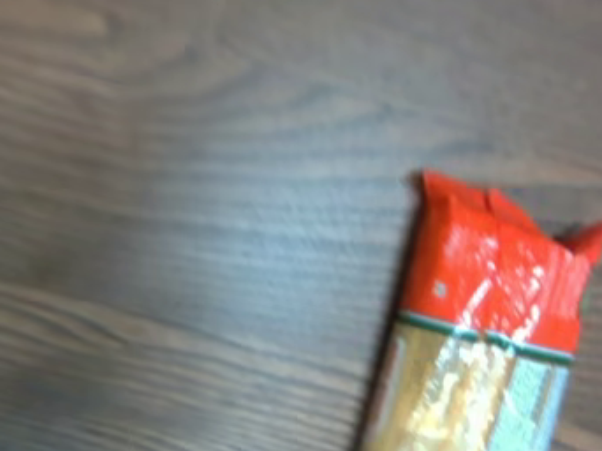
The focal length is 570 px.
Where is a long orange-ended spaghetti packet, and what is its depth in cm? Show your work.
Pixel: (474, 376)
Opposite edges: (384, 367), (556, 414)
Apparent size = √((556 - 384)² + (414 - 367)²) = 178 px
Actual size ≈ 7.8 cm
Distance = focal length × actual size / apparent size = 570 × 7.8 / 178 = 25.0 cm
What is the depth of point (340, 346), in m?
0.272
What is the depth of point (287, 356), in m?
0.269
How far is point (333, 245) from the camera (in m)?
0.269
